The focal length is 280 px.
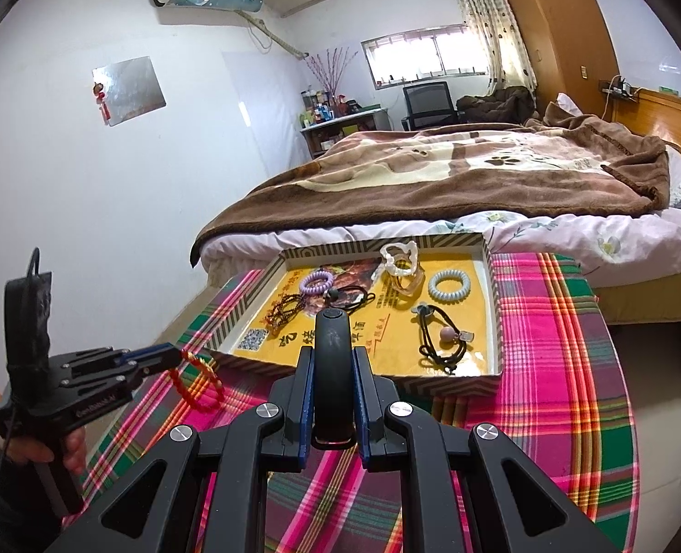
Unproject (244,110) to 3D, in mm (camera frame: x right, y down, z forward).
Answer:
(-701, -1249, 1758)

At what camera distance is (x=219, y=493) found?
4.1cm

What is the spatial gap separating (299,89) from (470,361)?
9.606ft

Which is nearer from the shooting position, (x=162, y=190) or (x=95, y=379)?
(x=95, y=379)

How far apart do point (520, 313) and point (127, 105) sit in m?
1.768

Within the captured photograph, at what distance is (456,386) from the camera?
0.202 meters

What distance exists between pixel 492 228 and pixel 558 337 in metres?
0.332

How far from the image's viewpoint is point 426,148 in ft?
3.687

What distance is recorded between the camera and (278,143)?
2124 millimetres

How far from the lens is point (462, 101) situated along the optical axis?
71.86 inches

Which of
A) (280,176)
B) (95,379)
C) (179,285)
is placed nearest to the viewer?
(95,379)

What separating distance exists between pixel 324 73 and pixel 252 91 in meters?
0.954

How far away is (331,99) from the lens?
2418 millimetres

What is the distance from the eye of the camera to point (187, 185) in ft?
4.610

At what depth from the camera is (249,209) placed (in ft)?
2.876

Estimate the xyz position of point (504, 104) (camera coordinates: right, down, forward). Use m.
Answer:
(1.317, -1.379, 1.653)

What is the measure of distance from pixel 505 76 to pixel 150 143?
9.080ft

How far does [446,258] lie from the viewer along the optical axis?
37.8cm

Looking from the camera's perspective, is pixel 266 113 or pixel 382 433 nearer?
pixel 382 433

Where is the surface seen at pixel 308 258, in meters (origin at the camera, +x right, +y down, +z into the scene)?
(-0.054, -0.030, 0.474)

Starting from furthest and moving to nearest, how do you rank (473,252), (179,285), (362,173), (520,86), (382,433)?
(520,86)
(179,285)
(362,173)
(473,252)
(382,433)

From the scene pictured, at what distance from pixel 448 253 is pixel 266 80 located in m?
2.390
